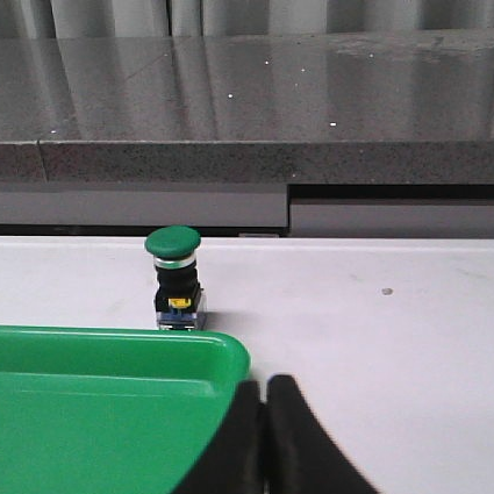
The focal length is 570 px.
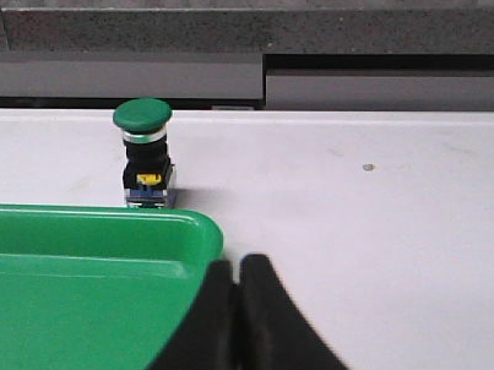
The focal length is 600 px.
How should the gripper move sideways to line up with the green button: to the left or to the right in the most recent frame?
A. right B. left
B.
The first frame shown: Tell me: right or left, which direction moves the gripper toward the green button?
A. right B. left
B.
